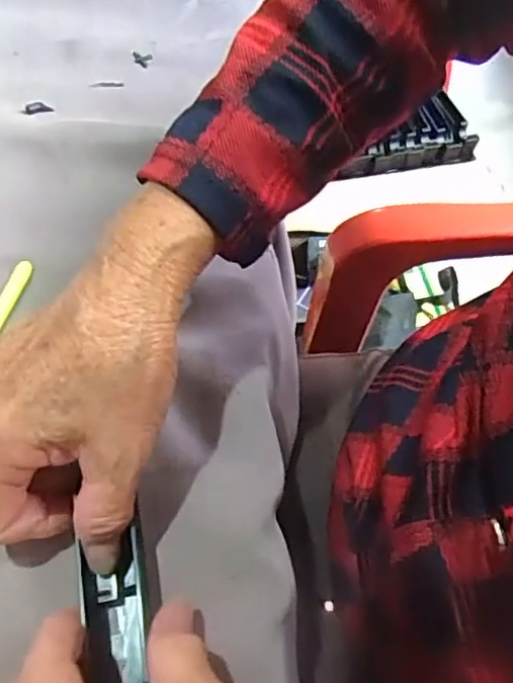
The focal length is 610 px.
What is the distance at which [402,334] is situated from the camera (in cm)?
82.6

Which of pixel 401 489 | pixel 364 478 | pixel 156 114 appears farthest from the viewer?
pixel 156 114

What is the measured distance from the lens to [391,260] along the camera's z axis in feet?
1.398

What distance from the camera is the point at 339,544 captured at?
1.193 feet

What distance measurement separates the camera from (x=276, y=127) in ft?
0.793

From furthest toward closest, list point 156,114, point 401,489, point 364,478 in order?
1. point 156,114
2. point 364,478
3. point 401,489

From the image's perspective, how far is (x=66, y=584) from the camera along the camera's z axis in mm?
268

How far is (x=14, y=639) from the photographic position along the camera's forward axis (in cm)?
25.9

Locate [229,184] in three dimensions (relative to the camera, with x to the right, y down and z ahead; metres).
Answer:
(-0.011, -0.062, 0.235)

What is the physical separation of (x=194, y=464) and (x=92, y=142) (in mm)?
228

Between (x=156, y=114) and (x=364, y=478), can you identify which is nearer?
(x=364, y=478)

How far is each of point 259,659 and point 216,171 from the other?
199 mm

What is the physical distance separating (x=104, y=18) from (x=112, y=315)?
0.350m

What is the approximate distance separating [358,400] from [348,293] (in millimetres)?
89

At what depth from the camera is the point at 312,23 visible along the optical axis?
0.240 meters

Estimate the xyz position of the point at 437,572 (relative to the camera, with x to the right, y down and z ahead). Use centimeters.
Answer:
(7.6, 9.5, 26.3)

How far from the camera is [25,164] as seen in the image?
391 mm

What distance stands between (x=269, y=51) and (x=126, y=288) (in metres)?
0.113

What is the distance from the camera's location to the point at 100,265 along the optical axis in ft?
0.769

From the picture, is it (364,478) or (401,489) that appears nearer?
(401,489)

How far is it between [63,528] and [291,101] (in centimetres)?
20.2

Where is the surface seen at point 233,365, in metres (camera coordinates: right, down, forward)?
(-0.012, 0.011, 0.322)
